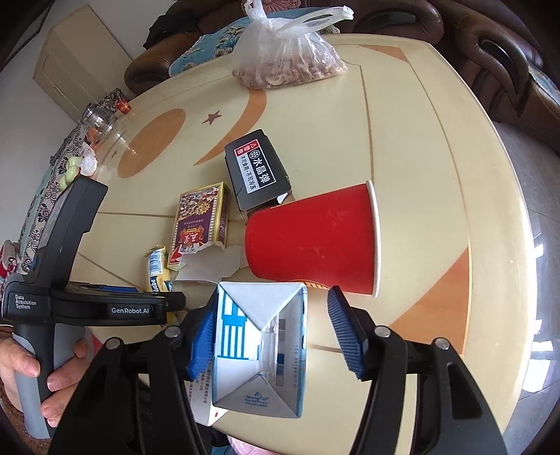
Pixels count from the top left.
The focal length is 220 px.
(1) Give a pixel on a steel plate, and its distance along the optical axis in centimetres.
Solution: I can't find the steel plate in this picture.
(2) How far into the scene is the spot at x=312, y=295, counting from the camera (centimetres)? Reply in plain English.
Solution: 16.9 cm or so.
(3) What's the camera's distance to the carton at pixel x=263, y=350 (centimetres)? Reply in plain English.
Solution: Roughly 8.8 cm from the viewpoint.
